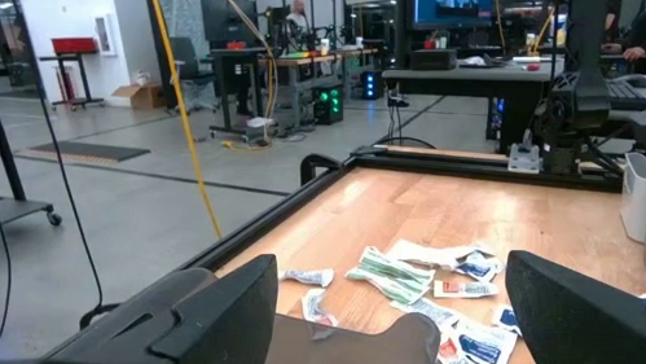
Prompt: the depth at the point at (x=416, y=330) in m? Round it.
Response: 0.3 m

Prompt: Guess how far the point at (x=130, y=23) is from the lens. (in m) Round it.
Response: 5.2 m

Prompt: What's the camera's distance to the point at (x=157, y=62) in m? Round it.
Response: 5.5 m

Prompt: How far into the scene is the point at (x=196, y=112), counting from the camera in m? Round it.
Response: 5.4 m

Prompt: am i right that the point at (x=131, y=104) is further from camera than the point at (x=60, y=268)
Return a boolean.
Response: true

Prompt: How far away from the viewer does the point at (x=583, y=75) sit in m? Round it.
Response: 0.6 m

Prompt: How far are the point at (x=157, y=62) and the point at (x=130, y=23) from each other in m? Round it.
Response: 0.5 m

